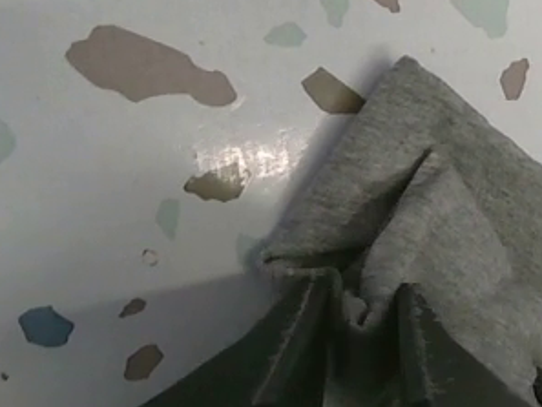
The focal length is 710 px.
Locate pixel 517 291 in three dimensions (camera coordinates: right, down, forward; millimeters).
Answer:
(58, 21, 162)

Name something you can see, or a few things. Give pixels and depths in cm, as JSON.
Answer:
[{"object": "underwear", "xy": [448, 225], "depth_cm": 15.4}]

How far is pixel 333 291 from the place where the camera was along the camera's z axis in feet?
0.483

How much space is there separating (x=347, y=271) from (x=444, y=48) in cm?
5.6

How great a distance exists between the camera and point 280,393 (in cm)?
9.9

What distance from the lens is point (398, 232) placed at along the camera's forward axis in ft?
0.488

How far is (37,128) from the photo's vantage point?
0.133m

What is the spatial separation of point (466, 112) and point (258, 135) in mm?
47

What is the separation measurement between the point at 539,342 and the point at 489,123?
2.07 inches

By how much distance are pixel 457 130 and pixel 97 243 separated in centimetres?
7.8

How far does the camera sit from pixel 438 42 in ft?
0.523

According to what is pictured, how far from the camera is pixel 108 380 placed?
15.0 centimetres

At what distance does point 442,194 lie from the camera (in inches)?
6.05

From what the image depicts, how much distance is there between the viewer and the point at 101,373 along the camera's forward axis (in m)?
0.149

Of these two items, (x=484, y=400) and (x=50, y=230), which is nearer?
(x=484, y=400)

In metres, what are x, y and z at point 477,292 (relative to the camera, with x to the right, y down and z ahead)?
(0.046, 0.020, 0.156)

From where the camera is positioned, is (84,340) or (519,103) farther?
(519,103)
